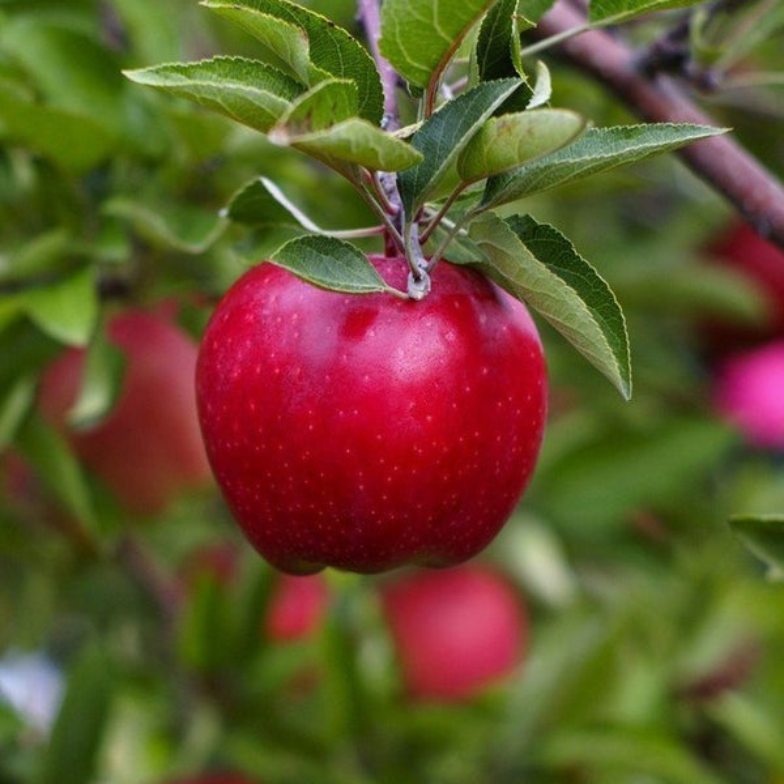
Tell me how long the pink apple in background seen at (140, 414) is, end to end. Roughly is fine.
8 cm, roughly.

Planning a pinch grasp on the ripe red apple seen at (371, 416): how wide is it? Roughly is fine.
It's about 7 cm across.

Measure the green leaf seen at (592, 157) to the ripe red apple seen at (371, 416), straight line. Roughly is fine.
The distance is about 7 cm.

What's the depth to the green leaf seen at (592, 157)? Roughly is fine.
Looks like 41 cm.

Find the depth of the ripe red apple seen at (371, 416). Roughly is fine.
It's 43 cm away.

